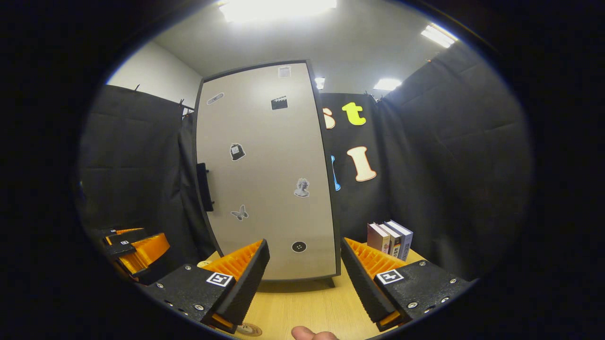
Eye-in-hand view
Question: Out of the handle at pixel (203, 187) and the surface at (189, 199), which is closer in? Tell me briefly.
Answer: the handle at pixel (203, 187)

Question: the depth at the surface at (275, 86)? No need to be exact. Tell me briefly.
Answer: Around 35 cm.

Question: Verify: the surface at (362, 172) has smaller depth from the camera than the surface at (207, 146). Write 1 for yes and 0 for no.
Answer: 0

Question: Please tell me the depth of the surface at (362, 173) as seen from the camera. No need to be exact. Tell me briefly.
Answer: Depth: 107 cm.

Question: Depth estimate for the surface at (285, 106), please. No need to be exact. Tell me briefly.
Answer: 36 cm.

